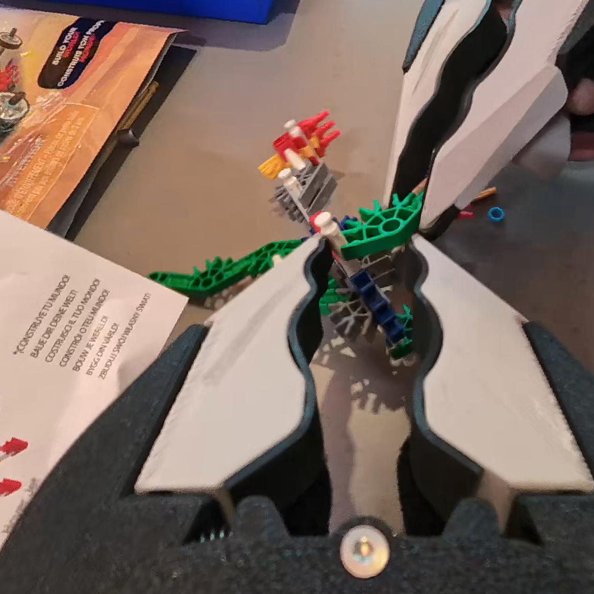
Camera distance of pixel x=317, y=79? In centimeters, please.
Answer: about 30.1 centimetres
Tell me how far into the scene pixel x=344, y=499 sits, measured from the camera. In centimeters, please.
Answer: about 19.9 centimetres
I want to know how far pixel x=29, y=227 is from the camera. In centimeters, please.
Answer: about 14.1 centimetres
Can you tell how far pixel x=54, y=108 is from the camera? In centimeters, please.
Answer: about 29.6 centimetres
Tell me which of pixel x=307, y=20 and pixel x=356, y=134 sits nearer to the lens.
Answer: pixel x=356, y=134
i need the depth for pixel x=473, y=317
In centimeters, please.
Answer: about 9.0 centimetres
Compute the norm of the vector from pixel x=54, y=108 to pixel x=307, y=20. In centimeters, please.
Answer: about 19.0 centimetres
